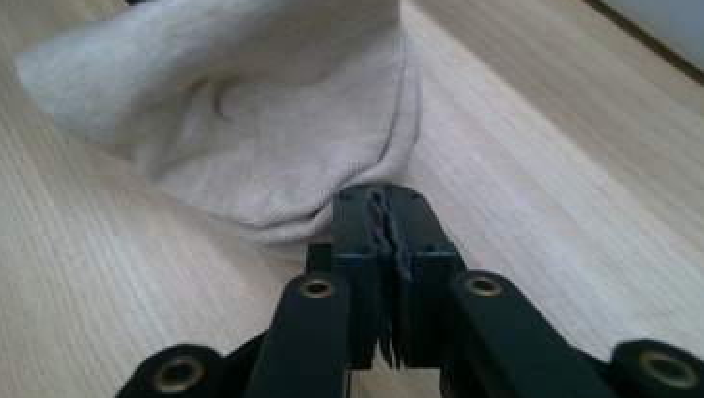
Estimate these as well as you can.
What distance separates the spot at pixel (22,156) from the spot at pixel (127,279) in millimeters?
approx 58 mm
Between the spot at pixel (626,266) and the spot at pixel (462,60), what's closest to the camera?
The nearer one is the spot at pixel (626,266).
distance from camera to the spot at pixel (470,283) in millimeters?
It's roughly 64 mm from the lens.
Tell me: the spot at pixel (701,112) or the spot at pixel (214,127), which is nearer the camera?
It's the spot at pixel (214,127).
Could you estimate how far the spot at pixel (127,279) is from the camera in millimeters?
Roughly 115 mm from the viewpoint.
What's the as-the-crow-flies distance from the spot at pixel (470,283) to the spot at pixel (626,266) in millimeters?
That's roughly 76 mm.
